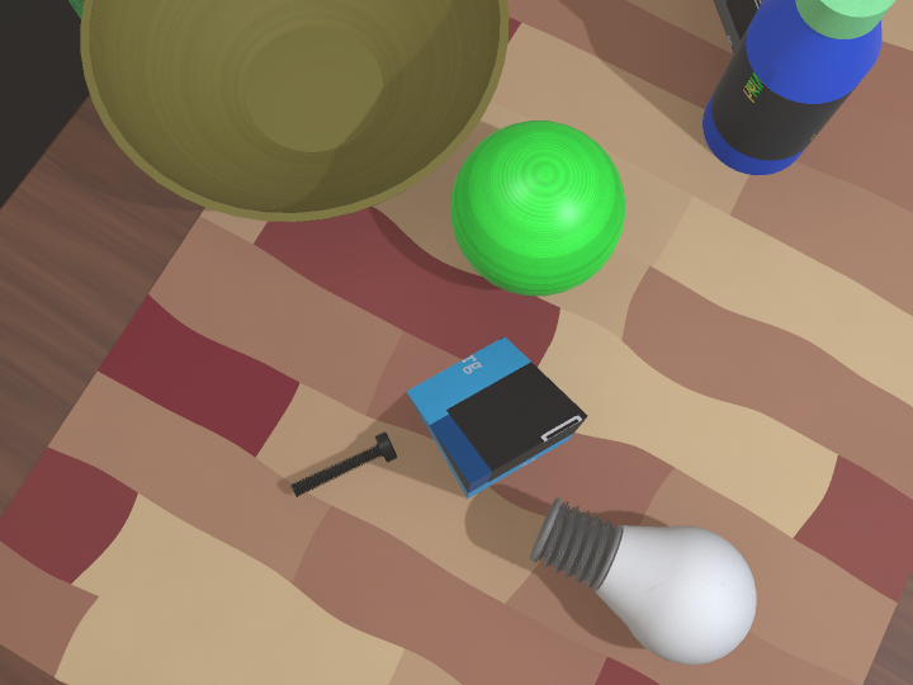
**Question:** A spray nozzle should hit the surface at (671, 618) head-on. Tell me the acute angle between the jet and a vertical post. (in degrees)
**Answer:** 32

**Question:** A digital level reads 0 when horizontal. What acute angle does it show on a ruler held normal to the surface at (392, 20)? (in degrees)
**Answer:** 50

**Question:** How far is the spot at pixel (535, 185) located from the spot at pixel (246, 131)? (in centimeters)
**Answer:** 13.9

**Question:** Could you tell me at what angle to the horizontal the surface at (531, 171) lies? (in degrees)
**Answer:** 9

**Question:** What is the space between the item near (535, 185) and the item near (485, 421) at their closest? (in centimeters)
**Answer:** 2.1

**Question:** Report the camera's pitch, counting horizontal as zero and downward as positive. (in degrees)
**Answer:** 76

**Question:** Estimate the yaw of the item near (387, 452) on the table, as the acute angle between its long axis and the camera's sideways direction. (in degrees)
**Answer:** 26

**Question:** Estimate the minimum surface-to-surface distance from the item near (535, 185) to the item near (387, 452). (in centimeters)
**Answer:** 7.1

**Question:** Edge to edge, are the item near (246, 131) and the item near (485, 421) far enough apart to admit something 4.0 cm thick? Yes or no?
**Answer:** Yes.

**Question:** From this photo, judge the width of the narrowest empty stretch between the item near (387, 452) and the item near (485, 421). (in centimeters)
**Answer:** 1.5

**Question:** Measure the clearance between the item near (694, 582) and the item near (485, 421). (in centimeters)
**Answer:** 1.7

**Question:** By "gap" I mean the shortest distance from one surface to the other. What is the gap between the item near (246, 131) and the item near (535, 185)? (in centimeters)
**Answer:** 0.5

